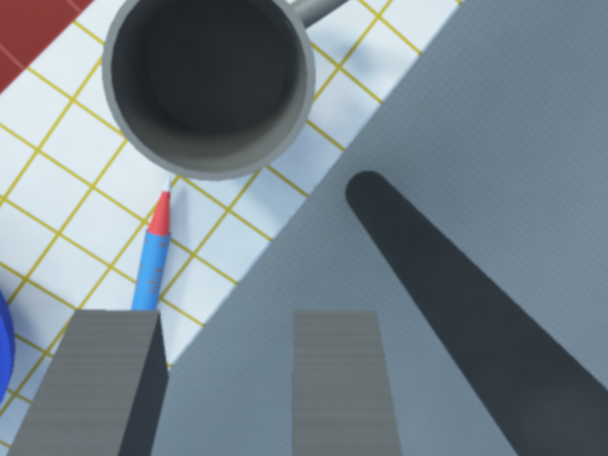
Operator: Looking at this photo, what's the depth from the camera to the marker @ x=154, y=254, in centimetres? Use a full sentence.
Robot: Seen from the camera, the marker @ x=154, y=254 lies at a depth of 30.1cm.
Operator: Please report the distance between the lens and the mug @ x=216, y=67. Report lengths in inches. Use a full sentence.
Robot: The camera is separated from the mug @ x=216, y=67 by 11.2in.
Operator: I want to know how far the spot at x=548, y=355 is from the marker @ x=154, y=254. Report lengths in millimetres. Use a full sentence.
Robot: From the spot at x=548, y=355 to the marker @ x=154, y=254 it is 364mm.
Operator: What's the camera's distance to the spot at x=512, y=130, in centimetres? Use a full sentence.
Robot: From where the picture was taken, the spot at x=512, y=130 is about 121.8cm away.
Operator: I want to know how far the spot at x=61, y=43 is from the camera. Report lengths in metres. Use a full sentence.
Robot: The spot at x=61, y=43 sits 0.279m from the camera.
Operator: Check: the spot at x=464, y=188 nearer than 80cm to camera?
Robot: no
